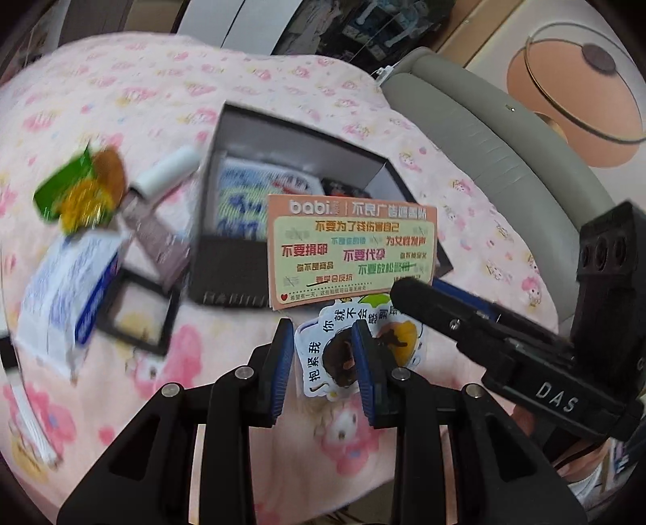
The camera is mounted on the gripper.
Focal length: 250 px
estimated 3D distance, the mauve tube at (155,242) to the white roll at (167,175): 3.9 inches.
proximity winner point (520,200) vs the mauve tube at (155,242): The mauve tube at (155,242).
d(point (531,296), point (492,305)): 20.0 inches.
depth of the white roll at (167,175): 9.7 inches.
point (523,215)-to-point (278,86) depth gap: 4.4 inches.
point (492,305) distance from lens: 5.4 inches.
